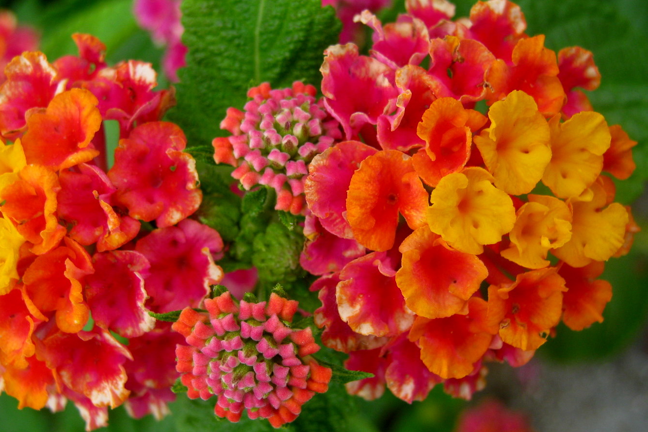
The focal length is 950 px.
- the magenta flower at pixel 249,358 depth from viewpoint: 3.2in.
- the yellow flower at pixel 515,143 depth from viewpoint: 3.4in.
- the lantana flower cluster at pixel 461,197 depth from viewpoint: 3.3in.
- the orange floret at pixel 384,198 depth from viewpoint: 3.4in.
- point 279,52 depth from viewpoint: 3.9in.
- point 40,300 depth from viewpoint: 3.4in.
